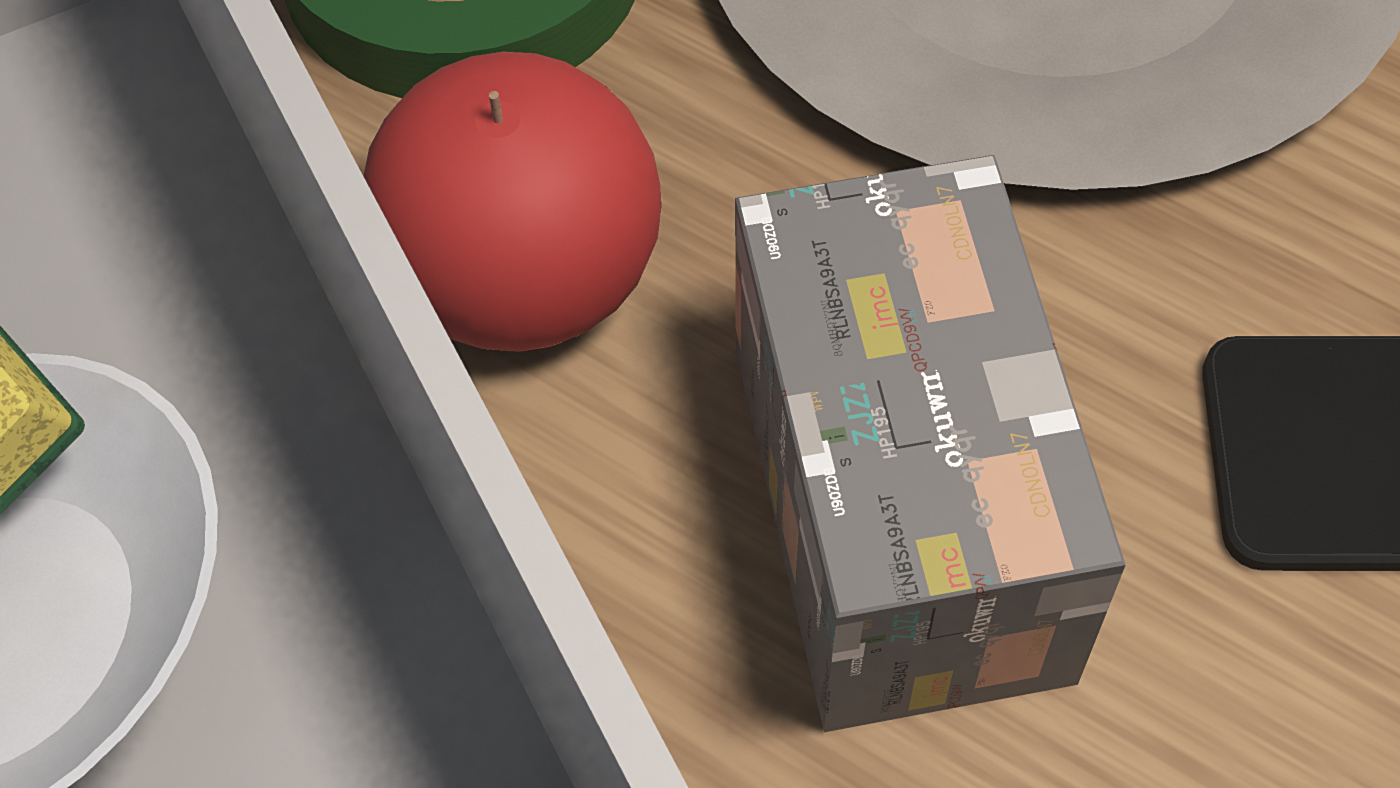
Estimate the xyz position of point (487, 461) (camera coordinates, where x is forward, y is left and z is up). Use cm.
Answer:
(42.6, 4.4, -1.4)

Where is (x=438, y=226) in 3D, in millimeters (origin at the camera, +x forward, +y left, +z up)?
(522, 66, 43)

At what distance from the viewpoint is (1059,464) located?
0.473 meters

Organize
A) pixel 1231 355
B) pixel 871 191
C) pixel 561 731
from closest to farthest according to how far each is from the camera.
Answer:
pixel 561 731 < pixel 871 191 < pixel 1231 355

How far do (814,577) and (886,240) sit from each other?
8.5 cm

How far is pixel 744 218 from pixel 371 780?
0.168 metres

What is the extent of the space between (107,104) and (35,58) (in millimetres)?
30

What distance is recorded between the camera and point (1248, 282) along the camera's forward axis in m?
0.585

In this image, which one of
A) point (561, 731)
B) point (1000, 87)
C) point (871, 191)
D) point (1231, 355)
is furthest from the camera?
point (1000, 87)

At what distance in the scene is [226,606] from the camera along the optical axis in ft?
1.765

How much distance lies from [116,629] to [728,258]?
0.655 ft

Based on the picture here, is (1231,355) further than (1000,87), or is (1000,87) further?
(1000,87)

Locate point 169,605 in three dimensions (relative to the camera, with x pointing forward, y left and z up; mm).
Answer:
(493, 127, -51)

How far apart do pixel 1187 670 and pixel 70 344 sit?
31.8cm

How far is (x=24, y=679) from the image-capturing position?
1.650 ft

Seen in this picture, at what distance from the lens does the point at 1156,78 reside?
612 millimetres

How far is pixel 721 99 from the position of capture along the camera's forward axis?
62.0 cm

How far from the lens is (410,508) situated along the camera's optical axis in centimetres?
55.1

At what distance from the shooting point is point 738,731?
0.522m

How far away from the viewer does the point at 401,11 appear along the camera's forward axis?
607 millimetres

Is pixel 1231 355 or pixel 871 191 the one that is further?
pixel 1231 355

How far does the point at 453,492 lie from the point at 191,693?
0.104 m
